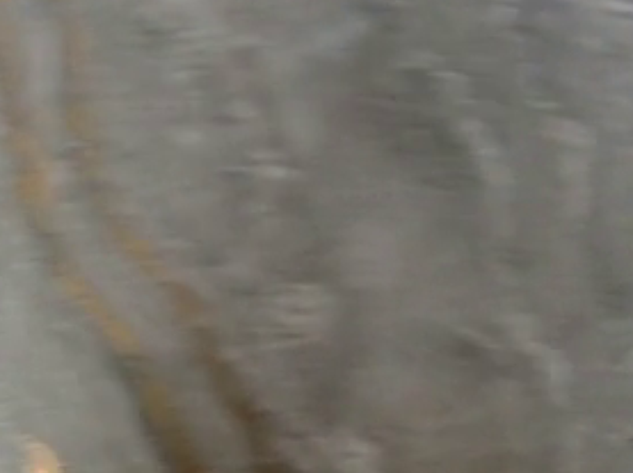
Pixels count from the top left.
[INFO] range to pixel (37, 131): 0.084 m
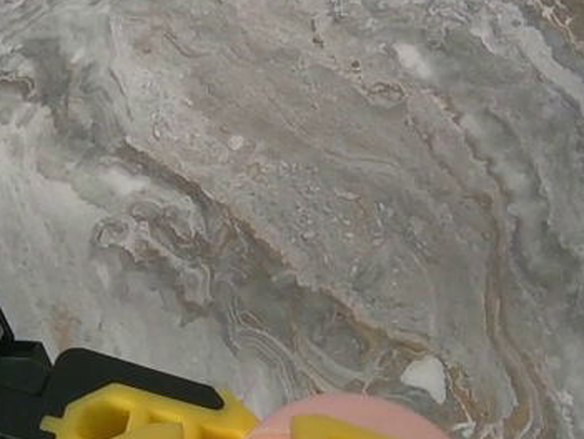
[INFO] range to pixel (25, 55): 0.514 m
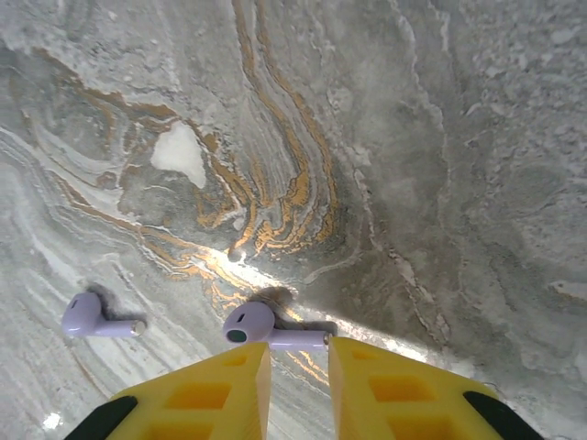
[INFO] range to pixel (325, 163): 0.098 m
